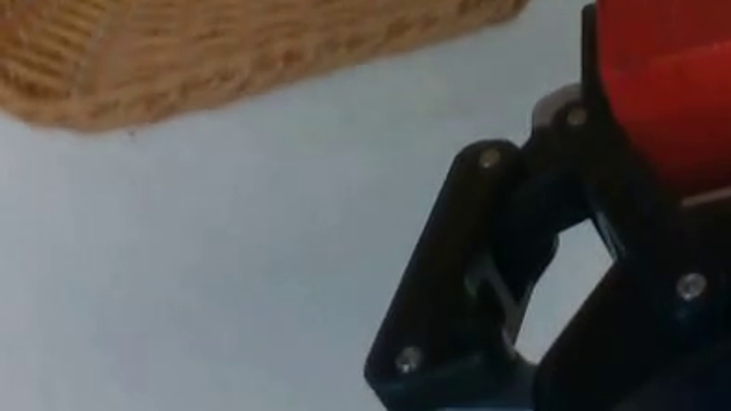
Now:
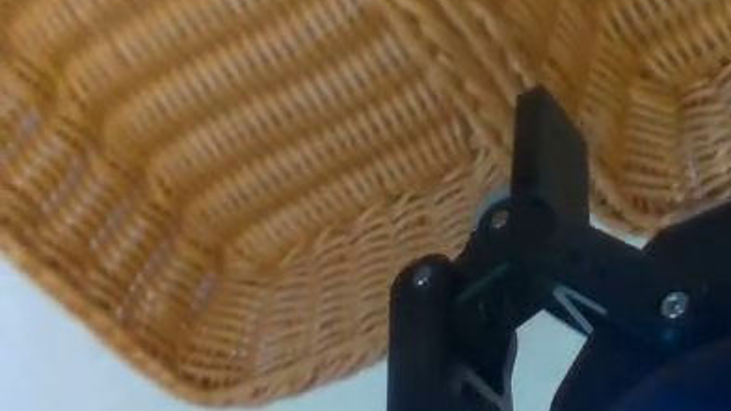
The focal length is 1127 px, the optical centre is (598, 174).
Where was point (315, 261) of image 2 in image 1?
out of view
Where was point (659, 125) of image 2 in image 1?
out of view
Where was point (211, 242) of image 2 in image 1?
out of view
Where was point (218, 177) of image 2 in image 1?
out of view
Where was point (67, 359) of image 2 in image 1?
out of view
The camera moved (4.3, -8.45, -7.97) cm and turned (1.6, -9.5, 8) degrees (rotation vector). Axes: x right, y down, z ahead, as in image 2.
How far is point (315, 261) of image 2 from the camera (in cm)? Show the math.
Match in image 1: out of view, so can't triangulate
Depth ≈ 49.3 cm
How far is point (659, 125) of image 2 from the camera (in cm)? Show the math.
Match in image 1: out of view, so can't triangulate
Depth ≈ 43.0 cm
